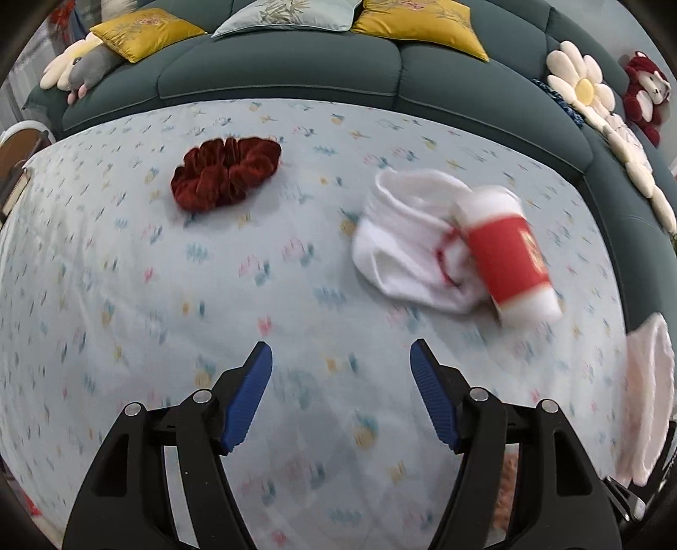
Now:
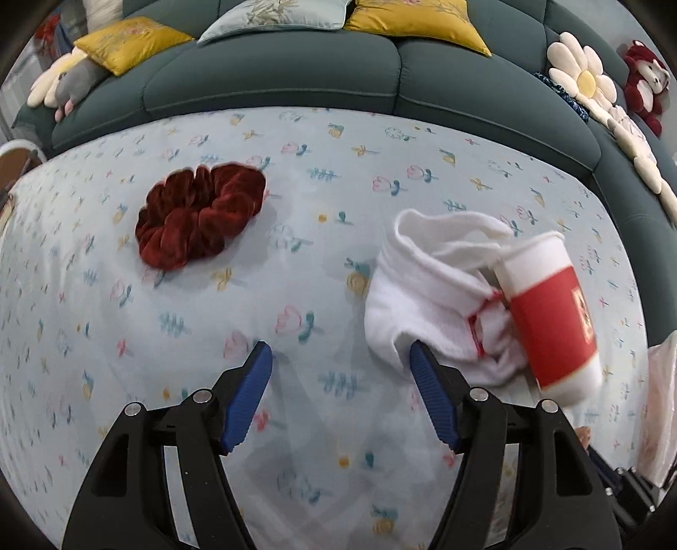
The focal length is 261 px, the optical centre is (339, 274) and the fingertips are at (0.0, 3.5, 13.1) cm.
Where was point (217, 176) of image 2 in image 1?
[243, 145]
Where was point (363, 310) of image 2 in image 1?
[352, 244]
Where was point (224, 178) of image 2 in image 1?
[249, 146]
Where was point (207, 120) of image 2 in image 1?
[228, 106]
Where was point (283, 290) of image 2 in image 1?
[290, 230]
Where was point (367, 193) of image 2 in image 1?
[359, 166]
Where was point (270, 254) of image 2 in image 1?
[281, 204]
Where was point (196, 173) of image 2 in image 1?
[226, 142]
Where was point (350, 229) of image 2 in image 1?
[345, 190]
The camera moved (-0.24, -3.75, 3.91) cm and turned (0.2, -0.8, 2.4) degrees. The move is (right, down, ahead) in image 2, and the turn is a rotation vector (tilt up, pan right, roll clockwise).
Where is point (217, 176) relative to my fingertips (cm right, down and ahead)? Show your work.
Same point in image 1: (243, 145)
Lens distortion: too large to triangulate
Depth by eye ~ 13.9 cm
Right of the camera ~ -7.5 cm
Down from the camera ~ -6.0 cm
Offset = (right, down, depth) - fingertips = (-7.5, -6.0, 13.9) - (0.0, 3.5, 13.1) = (-7.5, -9.5, 0.8) cm
Between the fingers? no
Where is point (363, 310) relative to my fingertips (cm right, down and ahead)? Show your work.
Same point in image 1: (352, 244)
Lens distortion: small
With the camera's turn undone = (352, 244) rotated by (-0.2, 0.8, -2.4) degrees = (354, 244)
Disparity in y = 244 - 310 = -66 px
Pixels from centre = 244 - 274 = -30 px
Depth = (focal length * move down - pixels from centre * move ahead) / disparity = (261 * (-3.75) - (-30) * 3.91) / (-66) = (-978.75 - (-117.3)) / (-66) = -861.45 / (-66) = 13.1 cm
Right of the camera = (x - centre x) * depth / focal length = (363 - 339) * 13.1 / 261 = 1.2 cm
Down from the camera = (y - centre y) * depth / focal length = (310 - 274) * 13.1 / 261 = 1.8 cm
Offset = (right, down, depth) - fingertips = (1.2, 1.8, 13.1) - (0.0, 3.5, 13.1) = (1.2, -1.7, 0.0) cm
Between the fingers? maybe
